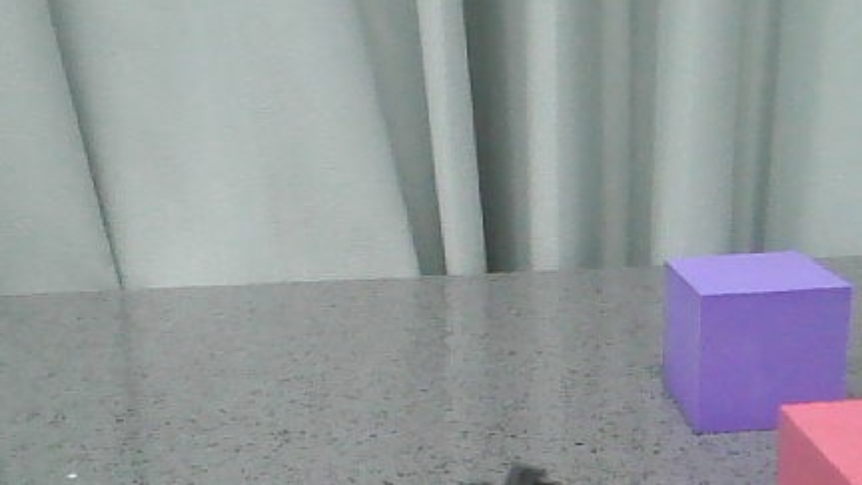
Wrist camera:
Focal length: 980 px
Question: How far does the purple block lie from the point of view of this shot?
A: 4.9 centimeters B: 19.4 centimeters C: 9.7 centimeters D: 38.8 centimeters
Answer: D: 38.8 centimeters

Question: Confirm or deny: the purple block is wider than 4 centimeters.
A: Yes B: No
Answer: A: Yes

